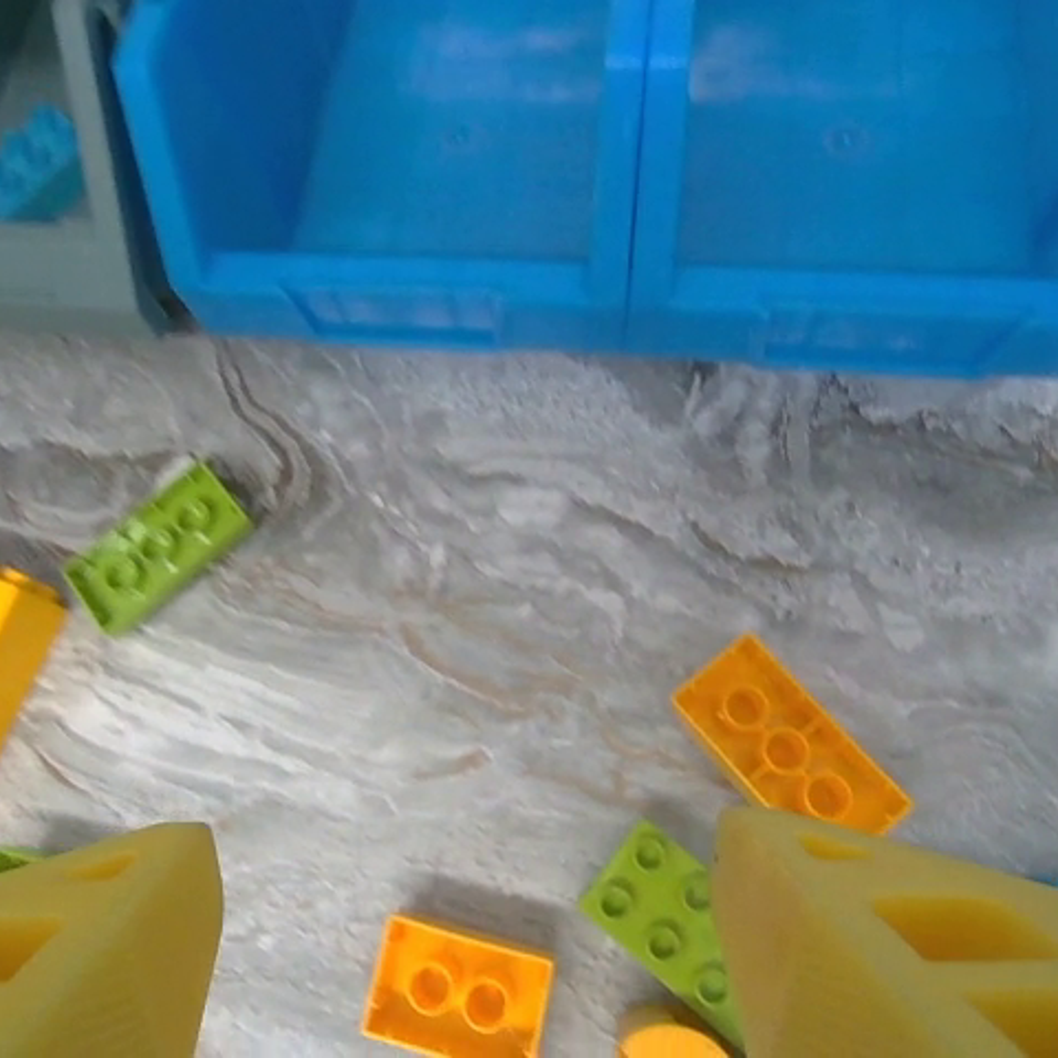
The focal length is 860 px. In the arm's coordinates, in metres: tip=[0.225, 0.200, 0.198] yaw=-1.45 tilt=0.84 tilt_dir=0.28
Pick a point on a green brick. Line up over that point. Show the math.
Green brick: at (662, 902)
Spot straight below the gripper: (569, 867)
Gap right in the image: about 0.026 m
Gap up in the image: about -0.010 m
Image right, in the arm's axes = (cos(yaw), sin(yaw)) = (cos(-1.45), sin(-1.45)) = (0.121, -0.993)
Image up, in the arm's axes = (-sin(yaw), cos(yaw)) = (0.993, 0.121)
Move = gap right * image right + gap up * image up = 0.026 * (0.121, -0.993) + (-0.010) * (0.993, 0.121) = (-0.007, -0.027) m
New position = tip + move = (0.225, 0.200) + (-0.007, -0.027) = (0.218, 0.173) m
Length of the move = sqrt((-0.007)^2 + (-0.027)^2) = 0.028 m
Lined up to begin with (within 0.02 m)? 0.028 >= 0.02, so no
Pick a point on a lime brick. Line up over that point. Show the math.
Lime brick: at (157, 545)
Spot straight below the gripper: (569, 867)
Gap right in the image: about -0.140 m
Gap up in the image: about 0.110 m
Image right, in the arm's axes = (cos(yaw), sin(yaw)) = (cos(-1.45), sin(-1.45)) = (0.121, -0.993)
Image up, in the arm's axes = (-sin(yaw), cos(yaw)) = (0.993, 0.121)
Move = gap right * image right + gap up * image up = -0.140 * (0.121, -0.993) + 0.110 * (0.993, 0.121) = (0.092, 0.152) m
New position = tip + move = (0.225, 0.200) + (0.092, 0.152) = (0.317, 0.352) m
Length of the move = sqrt(0.092^2 + 0.152^2) = 0.178 m
Lined up to begin with (within 0.02 m)? 0.178 >= 0.02, so no
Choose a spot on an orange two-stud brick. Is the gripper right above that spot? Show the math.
Orange two-stud brick: at (457, 992)
Spot straight below the gripper: (569, 867)
Gap right in the image: about -0.032 m
Gap up in the image: about -0.032 m
Image right, in the arm's axes = (cos(yaw), sin(yaw)) = (cos(-1.45), sin(-1.45)) = (0.121, -0.993)
Image up, in the arm's axes = (-sin(yaw), cos(yaw)) = (0.993, 0.121)
Move = gap right * image right + gap up * image up = -0.032 * (0.121, -0.993) + (-0.032) * (0.993, 0.121) = (-0.036, 0.028) m
New position = tip + move = (0.225, 0.200) + (-0.036, 0.028) = (0.189, 0.228) m
Length of the move = sqrt((-0.036)^2 + 0.028^2) = 0.046 m
Lined up (within 0.02 m)? 0.046 >= 0.02, so no
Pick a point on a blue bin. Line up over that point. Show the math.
Blue bin: at (629, 177)
Spot straight below the gripper: (569, 867)
Gap right in the image: about 0.033 m
Gap up in the image: about 0.175 m
Image right, in the arm's axes = (cos(yaw), sin(yaw)) = (cos(-1.45), sin(-1.45)) = (0.121, -0.993)
Image up, in the arm's axes = (-sin(yaw), cos(yaw)) = (0.993, 0.121)
Move = gap right * image right + gap up * image up = 0.033 * (0.121, -0.993) + 0.175 * (0.993, 0.121) = (0.178, -0.012) m
New position = tip + move = (0.225, 0.200) + (0.178, -0.012) = (0.403, 0.188) m
Length of the move = sqrt(0.178^2 + (-0.012)^2) = 0.178 m
Lined up to begin with (within 0.02 m)? 0.178 >= 0.02, so no
